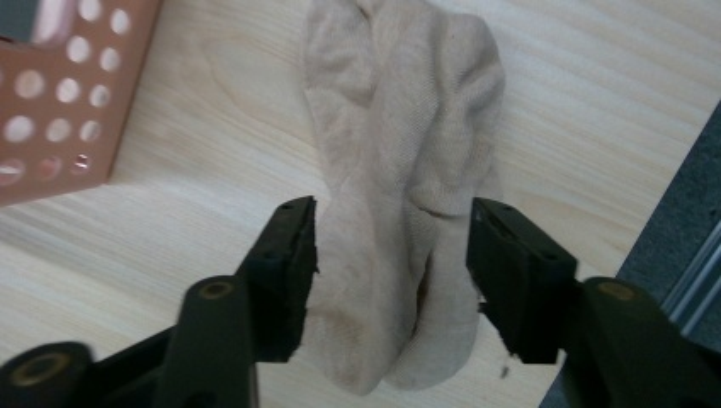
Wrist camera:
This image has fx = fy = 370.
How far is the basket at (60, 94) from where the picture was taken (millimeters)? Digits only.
128
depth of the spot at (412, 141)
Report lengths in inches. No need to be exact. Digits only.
6
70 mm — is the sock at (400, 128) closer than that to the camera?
no
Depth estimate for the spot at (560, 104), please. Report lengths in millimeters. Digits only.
161
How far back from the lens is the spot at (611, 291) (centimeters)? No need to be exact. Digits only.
7
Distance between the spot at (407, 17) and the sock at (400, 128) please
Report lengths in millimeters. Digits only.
44
